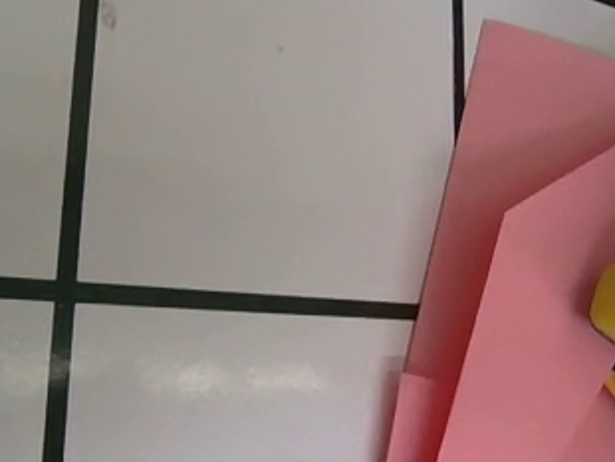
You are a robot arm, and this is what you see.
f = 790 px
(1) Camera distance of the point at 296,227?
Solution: 175 mm.
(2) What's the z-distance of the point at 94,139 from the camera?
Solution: 151 mm.
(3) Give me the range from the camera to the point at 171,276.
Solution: 157 mm.
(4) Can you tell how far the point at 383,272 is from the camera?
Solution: 187 mm.
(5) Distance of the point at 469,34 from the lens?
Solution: 211 mm.
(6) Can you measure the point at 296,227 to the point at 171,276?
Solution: 32 mm.
